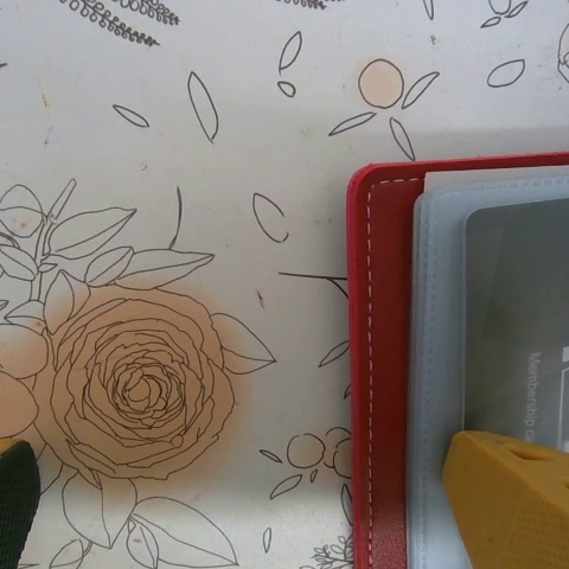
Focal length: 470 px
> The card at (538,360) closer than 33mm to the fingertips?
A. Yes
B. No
B
